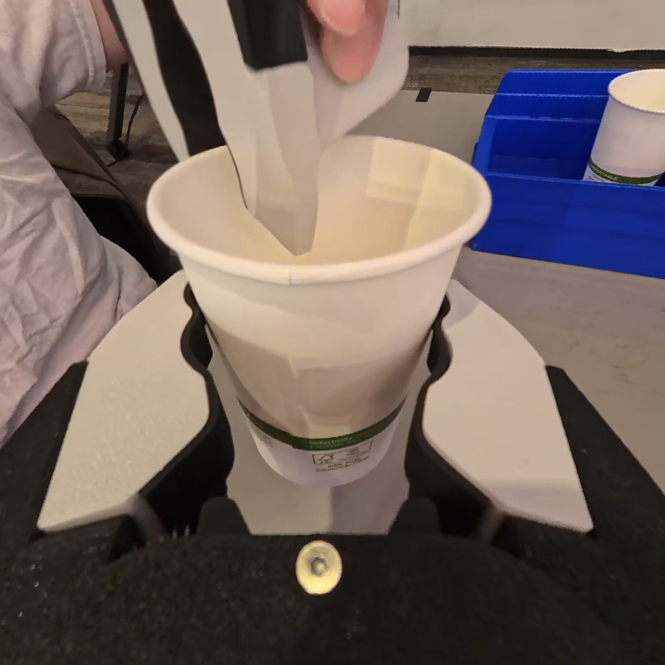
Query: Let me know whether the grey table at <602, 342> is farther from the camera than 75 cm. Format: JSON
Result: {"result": false}
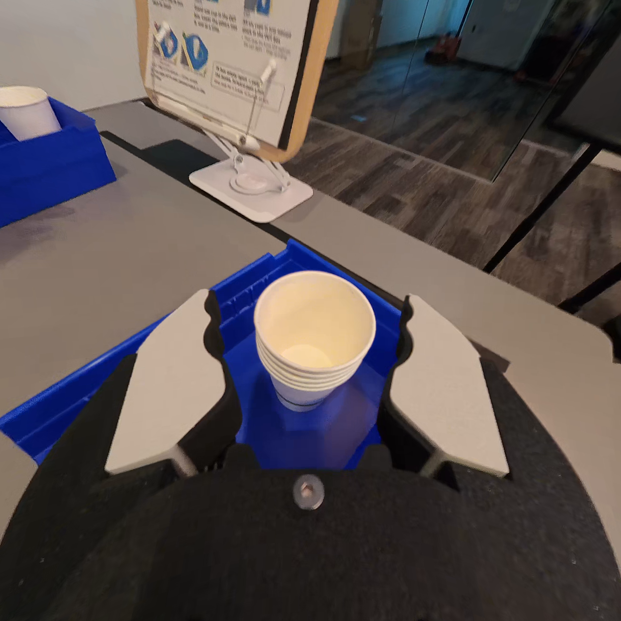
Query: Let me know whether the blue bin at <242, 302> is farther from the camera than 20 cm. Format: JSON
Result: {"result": true}
